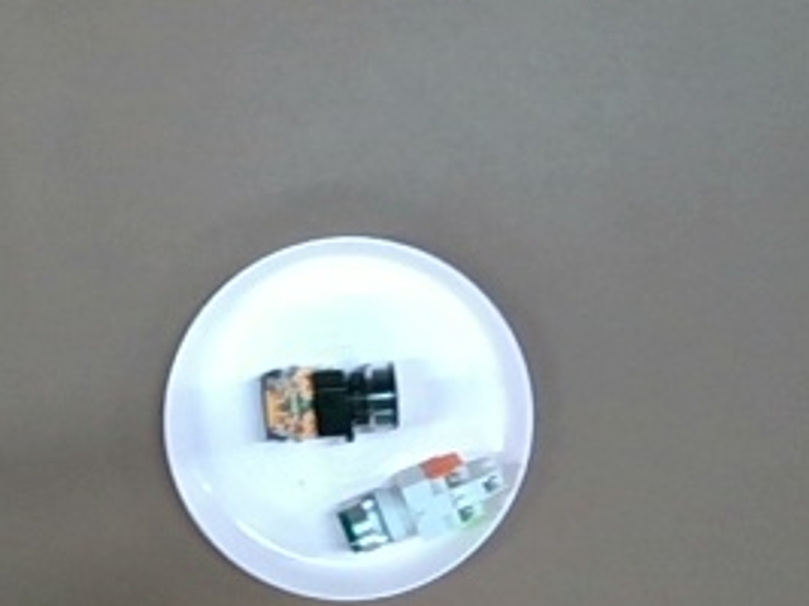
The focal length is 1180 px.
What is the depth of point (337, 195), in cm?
59.3
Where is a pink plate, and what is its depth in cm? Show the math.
Location: (404, 316)
Opposite edges: (165, 419), (531, 419)
Span in pixels = 531 - 165 = 366 px
Actual span ≈ 18.6 cm
Depth = focal length · actual span / span in pixels = 1180 · 18.6 / 366 = 60.0 cm
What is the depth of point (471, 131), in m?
0.59
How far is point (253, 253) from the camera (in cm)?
59.9
